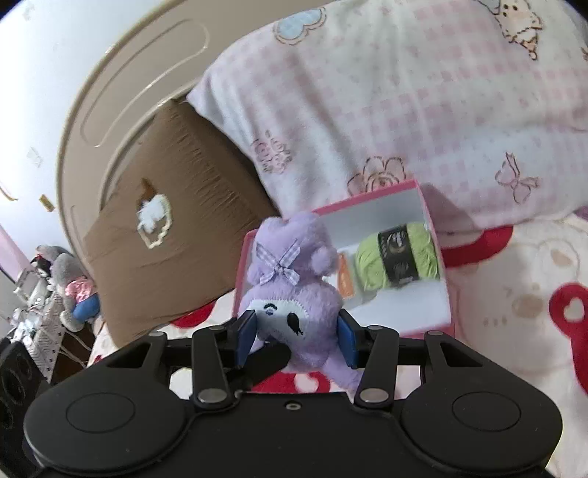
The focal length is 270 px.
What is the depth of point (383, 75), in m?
0.279
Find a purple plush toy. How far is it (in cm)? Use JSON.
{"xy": [297, 307], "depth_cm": 13.1}
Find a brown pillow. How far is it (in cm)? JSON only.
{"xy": [160, 261], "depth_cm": 53.9}
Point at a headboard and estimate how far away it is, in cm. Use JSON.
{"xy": [156, 63], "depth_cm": 36.4}
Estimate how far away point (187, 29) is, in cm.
31.8
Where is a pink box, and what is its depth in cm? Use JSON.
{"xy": [417, 307], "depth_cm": 35.4}
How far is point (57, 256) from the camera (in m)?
0.971
